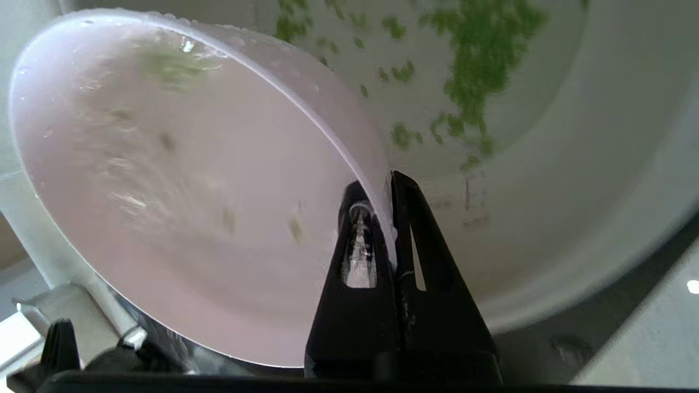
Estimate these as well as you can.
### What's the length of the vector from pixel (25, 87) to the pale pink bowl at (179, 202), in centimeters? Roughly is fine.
8

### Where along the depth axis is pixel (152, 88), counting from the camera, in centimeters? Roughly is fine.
15

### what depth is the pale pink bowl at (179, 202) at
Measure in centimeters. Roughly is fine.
18

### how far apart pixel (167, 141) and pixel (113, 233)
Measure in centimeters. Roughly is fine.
5

